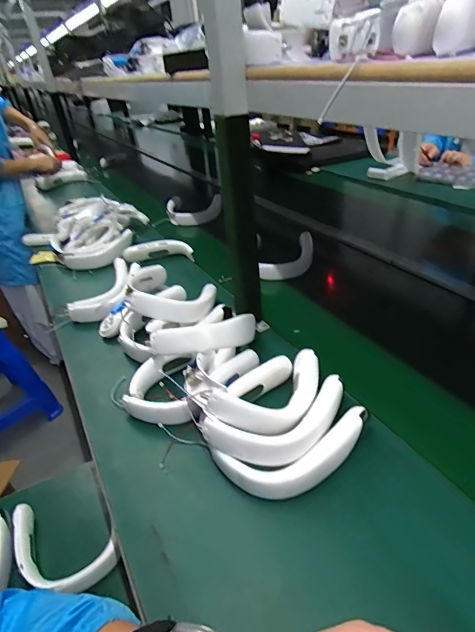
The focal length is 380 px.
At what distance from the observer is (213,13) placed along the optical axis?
51.2 cm

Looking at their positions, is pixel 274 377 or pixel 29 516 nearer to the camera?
pixel 274 377

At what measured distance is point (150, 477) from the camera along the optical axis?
533 millimetres

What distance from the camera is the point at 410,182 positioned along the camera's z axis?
154.1 cm

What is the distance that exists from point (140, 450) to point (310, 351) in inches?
12.21

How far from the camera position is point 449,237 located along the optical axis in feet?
6.30

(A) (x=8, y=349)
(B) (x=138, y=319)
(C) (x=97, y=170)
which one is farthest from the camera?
(C) (x=97, y=170)

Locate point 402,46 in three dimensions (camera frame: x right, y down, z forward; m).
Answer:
(0.168, -0.275, 0.389)

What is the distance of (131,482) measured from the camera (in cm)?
53.3

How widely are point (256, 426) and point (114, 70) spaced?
1.07 m

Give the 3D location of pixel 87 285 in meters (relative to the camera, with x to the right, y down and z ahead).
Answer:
(-0.457, -0.093, 1.159)

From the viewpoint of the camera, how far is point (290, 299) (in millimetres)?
931

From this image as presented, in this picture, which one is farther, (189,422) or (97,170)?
(97,170)

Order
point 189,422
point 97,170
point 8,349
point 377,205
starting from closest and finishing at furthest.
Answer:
point 189,422
point 8,349
point 377,205
point 97,170

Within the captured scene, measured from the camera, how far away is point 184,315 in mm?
737

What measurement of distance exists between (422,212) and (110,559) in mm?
1644

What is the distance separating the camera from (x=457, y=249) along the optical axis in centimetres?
192.2

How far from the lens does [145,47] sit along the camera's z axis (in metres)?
1.05

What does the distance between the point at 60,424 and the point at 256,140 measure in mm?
1716

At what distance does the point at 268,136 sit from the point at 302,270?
1.38 m

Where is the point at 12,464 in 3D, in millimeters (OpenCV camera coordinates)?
(-696, 461, 1180)

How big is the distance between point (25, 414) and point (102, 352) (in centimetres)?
103.7

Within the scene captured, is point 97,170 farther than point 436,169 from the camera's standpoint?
Yes
